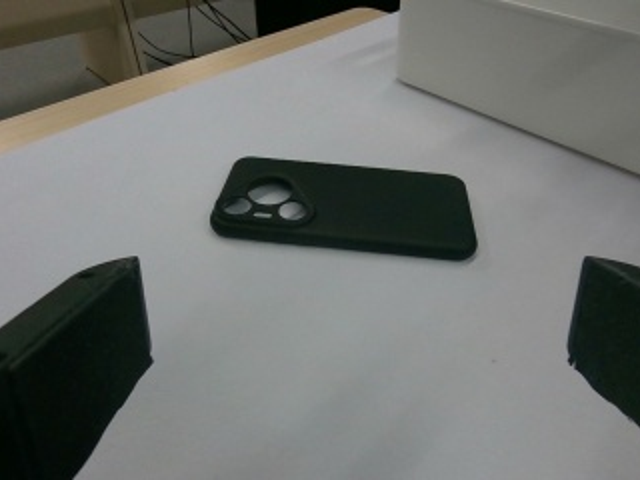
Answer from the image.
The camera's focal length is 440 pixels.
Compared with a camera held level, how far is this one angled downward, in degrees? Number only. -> 45
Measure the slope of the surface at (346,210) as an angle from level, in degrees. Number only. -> 1
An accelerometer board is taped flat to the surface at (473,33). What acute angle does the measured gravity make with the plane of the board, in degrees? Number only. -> 2
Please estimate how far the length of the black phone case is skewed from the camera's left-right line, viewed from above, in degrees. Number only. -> 5
